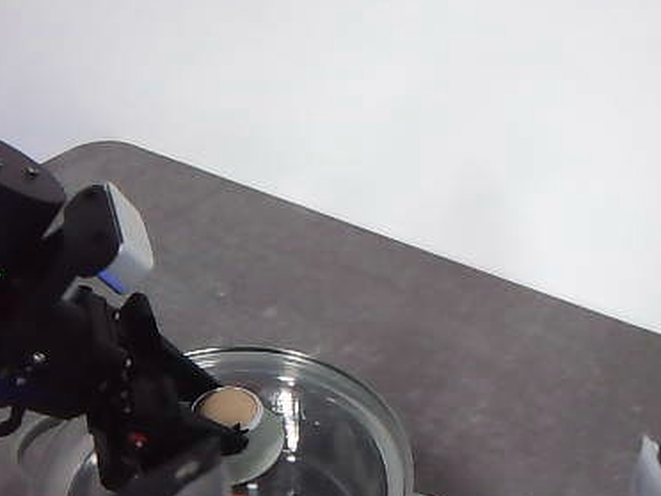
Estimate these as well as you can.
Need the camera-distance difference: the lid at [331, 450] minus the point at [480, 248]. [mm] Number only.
-333
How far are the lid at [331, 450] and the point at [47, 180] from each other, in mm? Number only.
310
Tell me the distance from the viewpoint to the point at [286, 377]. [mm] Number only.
603
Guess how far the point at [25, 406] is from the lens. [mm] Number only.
408
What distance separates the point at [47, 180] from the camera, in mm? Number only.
385
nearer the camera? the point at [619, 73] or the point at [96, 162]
point at [619, 73]
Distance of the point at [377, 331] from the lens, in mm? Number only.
852
